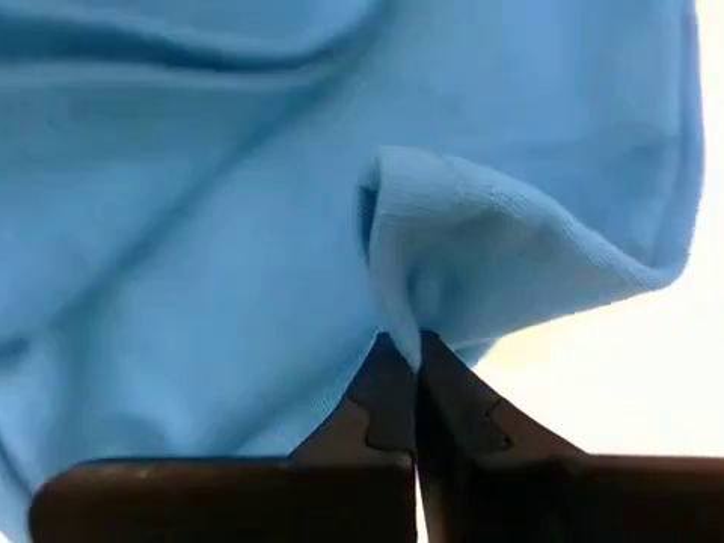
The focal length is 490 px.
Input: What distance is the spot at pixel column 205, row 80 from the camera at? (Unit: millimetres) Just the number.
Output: 117
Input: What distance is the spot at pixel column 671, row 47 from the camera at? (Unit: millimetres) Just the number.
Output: 117
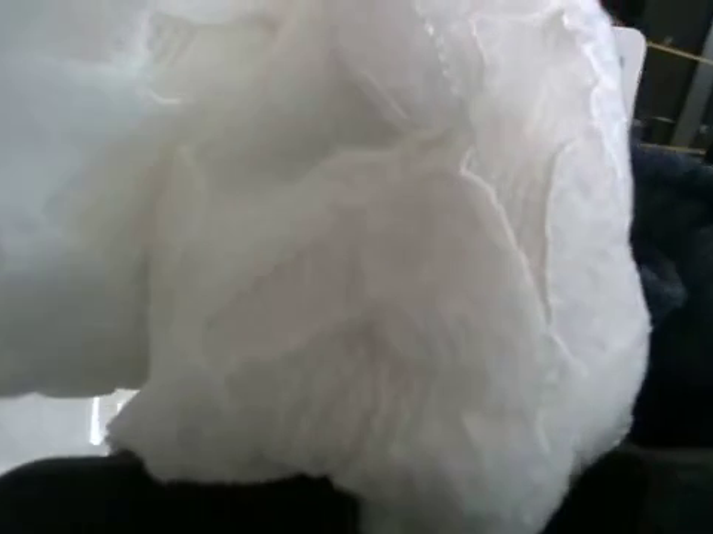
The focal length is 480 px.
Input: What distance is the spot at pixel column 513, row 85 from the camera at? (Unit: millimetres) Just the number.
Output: 76
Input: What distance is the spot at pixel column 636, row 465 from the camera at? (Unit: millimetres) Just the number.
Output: 35
